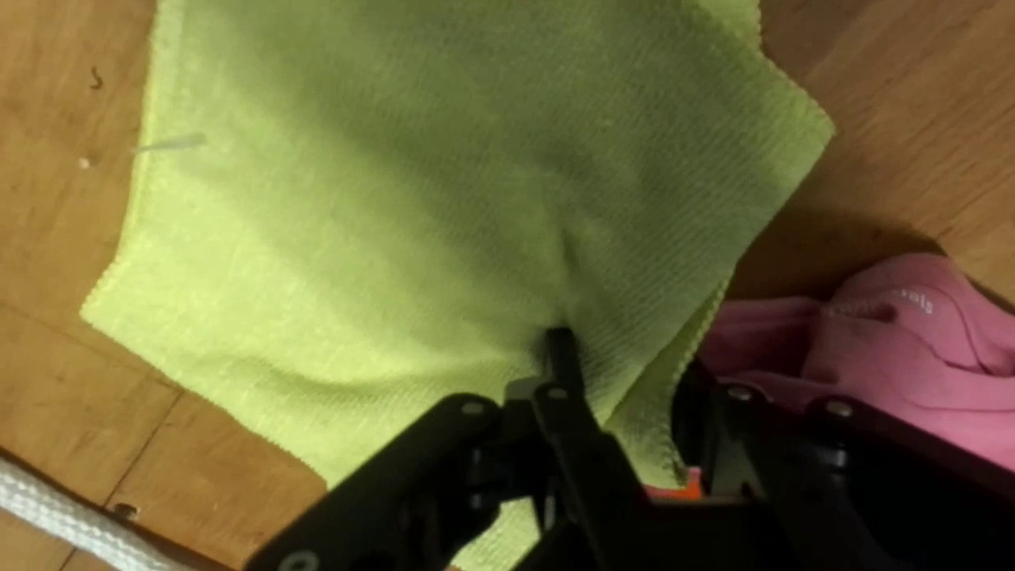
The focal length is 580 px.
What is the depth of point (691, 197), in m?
0.133
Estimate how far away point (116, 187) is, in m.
0.164
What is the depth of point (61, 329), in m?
0.192
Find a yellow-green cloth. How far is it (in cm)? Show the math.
Pixel: (484, 171)
Endpoints: (122, 240), (748, 243)
Size in the image = √((748 − 122)² + (243 − 240)²) = 626 px
Actual size ≈ 17.1 cm
Depth = focal length × actual size / size in the image = 580 × 17.1 / 626 = 15.8 cm
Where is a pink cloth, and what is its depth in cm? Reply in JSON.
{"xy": [904, 346], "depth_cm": 15.4}
